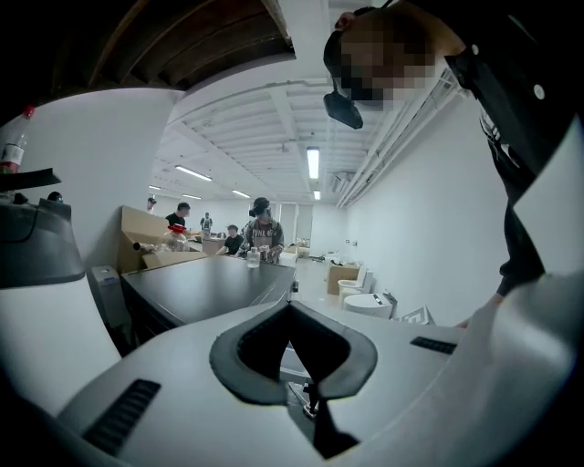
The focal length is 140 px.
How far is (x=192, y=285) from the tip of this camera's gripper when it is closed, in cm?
44.8

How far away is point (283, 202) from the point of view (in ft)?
16.33

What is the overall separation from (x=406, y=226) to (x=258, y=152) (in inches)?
116.89

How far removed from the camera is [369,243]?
284.0cm

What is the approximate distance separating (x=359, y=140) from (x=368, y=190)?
1.47 metres

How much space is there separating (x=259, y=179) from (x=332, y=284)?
375.3 centimetres

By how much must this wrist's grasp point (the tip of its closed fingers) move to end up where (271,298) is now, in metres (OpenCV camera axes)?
(-0.064, 0.140, 0.277)

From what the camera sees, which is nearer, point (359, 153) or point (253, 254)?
point (253, 254)

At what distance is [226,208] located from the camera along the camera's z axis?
180.21 inches

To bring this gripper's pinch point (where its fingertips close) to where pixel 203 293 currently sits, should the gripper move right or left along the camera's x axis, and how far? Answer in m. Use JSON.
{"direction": "left", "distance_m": 0.268}

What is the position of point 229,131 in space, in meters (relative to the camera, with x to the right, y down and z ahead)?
(-1.021, -1.736, 1.882)

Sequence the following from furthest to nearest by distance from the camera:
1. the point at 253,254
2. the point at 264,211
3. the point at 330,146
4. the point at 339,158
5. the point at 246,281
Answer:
the point at 339,158 → the point at 330,146 → the point at 264,211 → the point at 253,254 → the point at 246,281

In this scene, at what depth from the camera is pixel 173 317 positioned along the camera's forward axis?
21.4 centimetres

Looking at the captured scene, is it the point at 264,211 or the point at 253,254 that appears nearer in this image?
the point at 253,254

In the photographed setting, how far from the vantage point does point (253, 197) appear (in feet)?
15.35

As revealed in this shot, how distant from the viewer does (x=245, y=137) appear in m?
2.06

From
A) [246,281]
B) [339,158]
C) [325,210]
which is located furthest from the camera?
[325,210]

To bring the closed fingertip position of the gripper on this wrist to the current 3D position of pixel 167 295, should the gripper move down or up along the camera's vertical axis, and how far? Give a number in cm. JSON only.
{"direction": "down", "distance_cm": 11.6}

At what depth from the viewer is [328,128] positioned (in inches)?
55.93

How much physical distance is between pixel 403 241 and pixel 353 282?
137.5 centimetres

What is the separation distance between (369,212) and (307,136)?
2.14 meters

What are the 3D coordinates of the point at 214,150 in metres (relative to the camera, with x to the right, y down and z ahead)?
(-1.522, -1.715, 2.316)

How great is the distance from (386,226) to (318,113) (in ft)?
6.74

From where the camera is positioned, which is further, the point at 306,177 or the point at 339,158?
the point at 306,177

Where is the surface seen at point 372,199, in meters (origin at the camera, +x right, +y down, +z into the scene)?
(1.846, -0.790, 2.749)

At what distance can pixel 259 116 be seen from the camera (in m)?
1.56

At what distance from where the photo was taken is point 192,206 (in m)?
4.71
